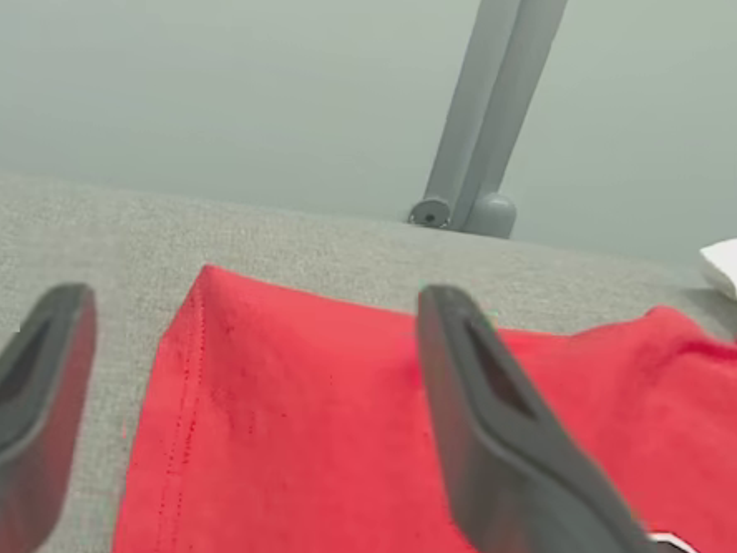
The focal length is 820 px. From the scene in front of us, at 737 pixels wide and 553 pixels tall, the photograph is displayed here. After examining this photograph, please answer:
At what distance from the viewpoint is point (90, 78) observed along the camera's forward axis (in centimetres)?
64.8

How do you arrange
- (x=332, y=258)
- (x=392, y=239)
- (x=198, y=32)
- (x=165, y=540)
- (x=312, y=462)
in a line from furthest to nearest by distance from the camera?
1. (x=198, y=32)
2. (x=392, y=239)
3. (x=332, y=258)
4. (x=312, y=462)
5. (x=165, y=540)

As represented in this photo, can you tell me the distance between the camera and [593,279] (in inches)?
16.39

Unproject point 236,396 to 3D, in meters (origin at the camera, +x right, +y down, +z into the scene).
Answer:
(-0.043, 0.039, 0.260)

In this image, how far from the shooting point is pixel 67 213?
35.6 cm

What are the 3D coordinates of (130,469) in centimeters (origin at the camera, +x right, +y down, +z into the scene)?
(-7.0, 5.7, 23.2)

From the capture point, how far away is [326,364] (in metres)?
0.266

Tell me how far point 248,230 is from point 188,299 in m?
0.094

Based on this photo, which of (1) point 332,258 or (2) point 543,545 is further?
(1) point 332,258

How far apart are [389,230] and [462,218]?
1.189 ft

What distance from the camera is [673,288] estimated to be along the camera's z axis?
43.0 cm

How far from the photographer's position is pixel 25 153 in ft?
2.210

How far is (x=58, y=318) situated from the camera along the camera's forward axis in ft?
0.303

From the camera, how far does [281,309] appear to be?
0.937 ft

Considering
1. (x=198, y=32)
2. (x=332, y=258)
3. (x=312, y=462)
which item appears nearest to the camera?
(x=312, y=462)

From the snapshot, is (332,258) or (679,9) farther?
(679,9)

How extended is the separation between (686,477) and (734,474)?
0.064 feet

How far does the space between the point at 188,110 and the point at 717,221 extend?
498 mm

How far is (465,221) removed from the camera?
776 mm

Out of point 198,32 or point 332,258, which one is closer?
point 332,258

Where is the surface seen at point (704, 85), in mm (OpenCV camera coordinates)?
(278, -161, 732)

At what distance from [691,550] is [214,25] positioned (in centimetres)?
51.8

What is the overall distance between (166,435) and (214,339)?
4.3 centimetres
